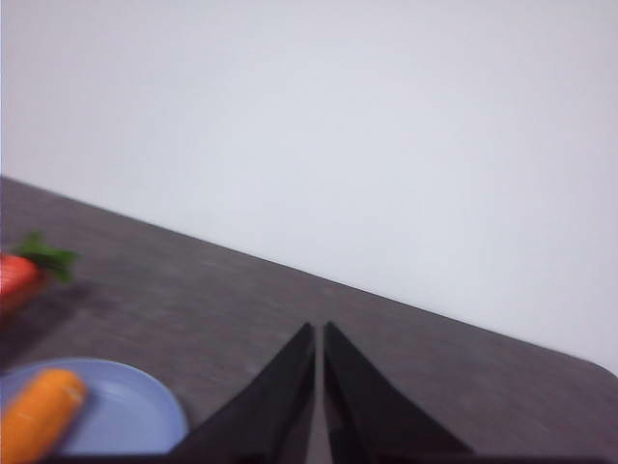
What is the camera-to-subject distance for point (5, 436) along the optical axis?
1.067ft

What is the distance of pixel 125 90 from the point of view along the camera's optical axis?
0.735m

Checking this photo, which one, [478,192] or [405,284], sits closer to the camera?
[478,192]

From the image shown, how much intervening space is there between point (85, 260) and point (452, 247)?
56.7 cm

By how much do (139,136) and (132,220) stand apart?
155 mm

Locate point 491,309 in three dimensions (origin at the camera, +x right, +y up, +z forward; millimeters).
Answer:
(292, -133, 733)

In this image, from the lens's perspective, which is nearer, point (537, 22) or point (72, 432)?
point (72, 432)

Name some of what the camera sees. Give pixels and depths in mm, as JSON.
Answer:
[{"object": "carrot", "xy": [39, 415], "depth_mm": 351}, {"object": "plate", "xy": [136, 411], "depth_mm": 422}]

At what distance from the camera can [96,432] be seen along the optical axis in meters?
0.397

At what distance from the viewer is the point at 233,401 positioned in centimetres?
8.0

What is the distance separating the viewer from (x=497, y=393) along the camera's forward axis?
0.603m

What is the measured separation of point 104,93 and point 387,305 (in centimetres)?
60.4

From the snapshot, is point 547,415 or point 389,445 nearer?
point 389,445

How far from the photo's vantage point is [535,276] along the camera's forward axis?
27.33 inches

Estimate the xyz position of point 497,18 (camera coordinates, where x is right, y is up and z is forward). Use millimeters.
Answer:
(240, 281, 581)

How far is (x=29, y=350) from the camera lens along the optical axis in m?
0.472

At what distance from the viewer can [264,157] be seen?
72.5 centimetres

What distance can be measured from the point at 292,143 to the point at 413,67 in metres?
0.217
